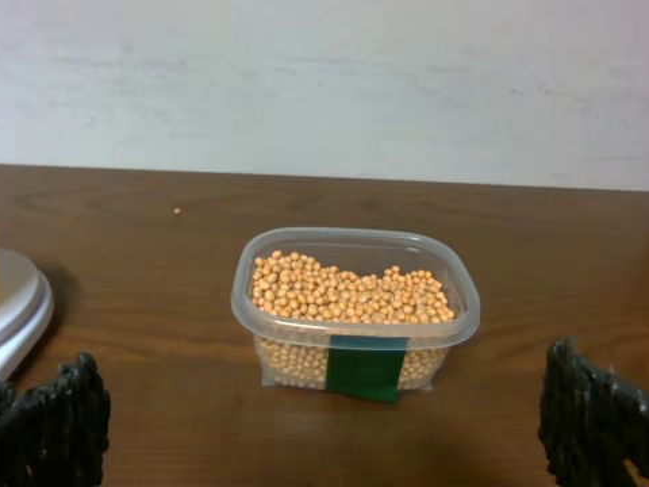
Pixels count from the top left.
depth of pixel (283, 329) = 251 mm
foreground pick, pixel (207, 437) vs pixel (33, 154) = Pixel (207, 437)
camera proximity pixel (510, 61) vs pixel (249, 417) = Pixel (249, 417)
more distant: pixel (344, 429) or pixel (173, 337) = Pixel (173, 337)
